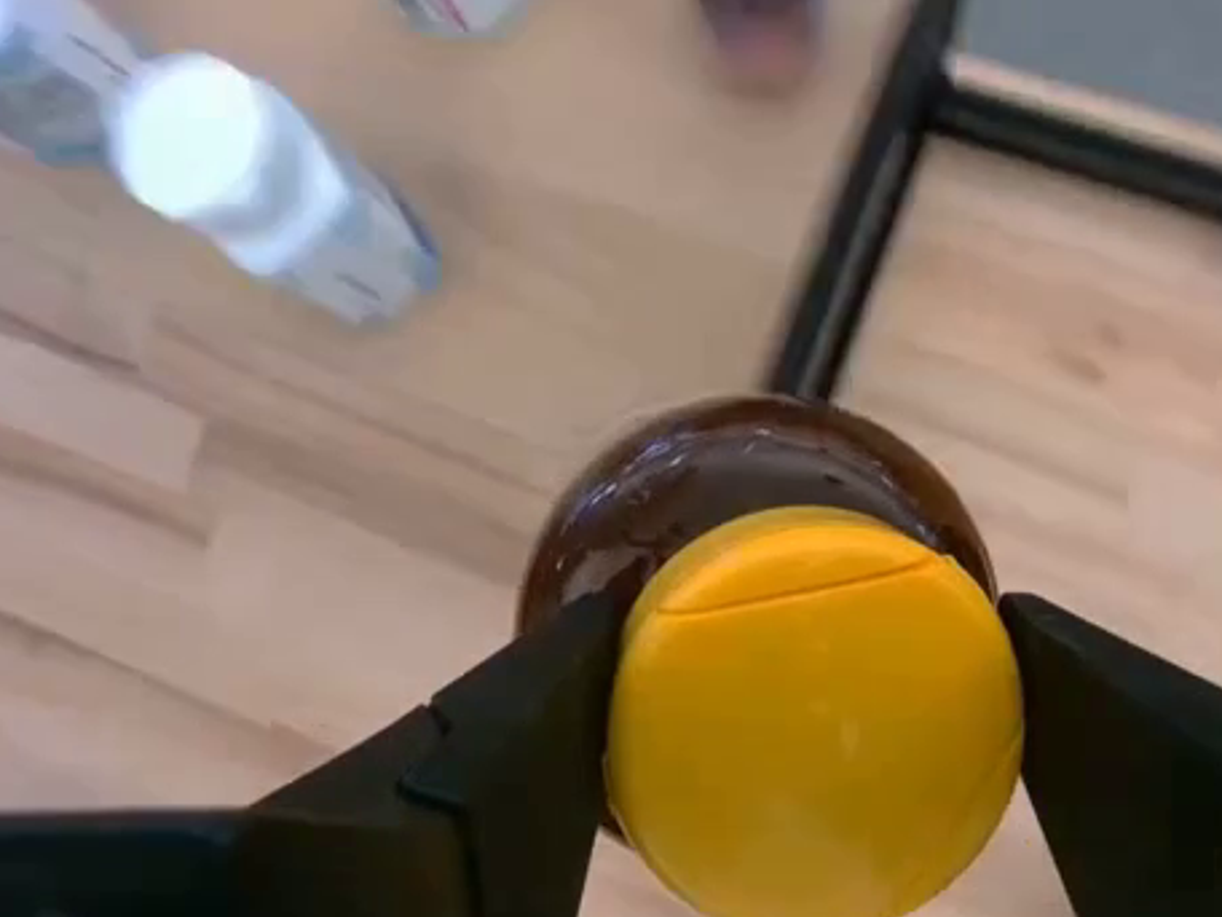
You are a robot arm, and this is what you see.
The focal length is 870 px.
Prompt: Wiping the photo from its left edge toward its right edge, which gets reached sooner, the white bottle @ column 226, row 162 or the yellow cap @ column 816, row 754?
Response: The white bottle.

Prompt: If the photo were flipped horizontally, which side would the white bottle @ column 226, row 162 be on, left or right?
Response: Right.

